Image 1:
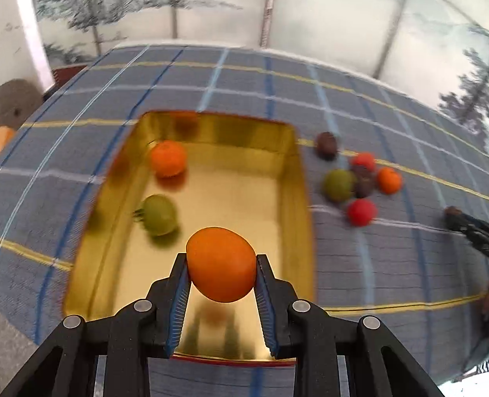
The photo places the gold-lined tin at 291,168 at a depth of 0.251 metres.
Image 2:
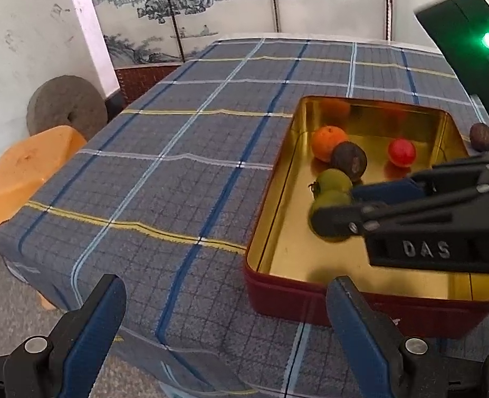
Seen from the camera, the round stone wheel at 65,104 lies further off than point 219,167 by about 1.054 metres.
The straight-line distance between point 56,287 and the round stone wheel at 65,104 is 1.438 metres.
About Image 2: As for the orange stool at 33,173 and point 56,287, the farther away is the orange stool at 33,173.
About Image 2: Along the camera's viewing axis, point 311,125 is 0.362 metres out.
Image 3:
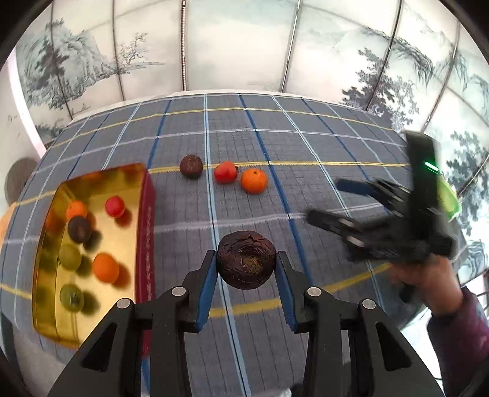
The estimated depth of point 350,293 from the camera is 0.193 metres.
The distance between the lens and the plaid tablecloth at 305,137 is 0.382 metres.
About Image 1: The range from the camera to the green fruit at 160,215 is 0.191 metres.
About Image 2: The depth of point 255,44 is 0.650 metres.
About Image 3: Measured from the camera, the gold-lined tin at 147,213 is 0.201 metres away.
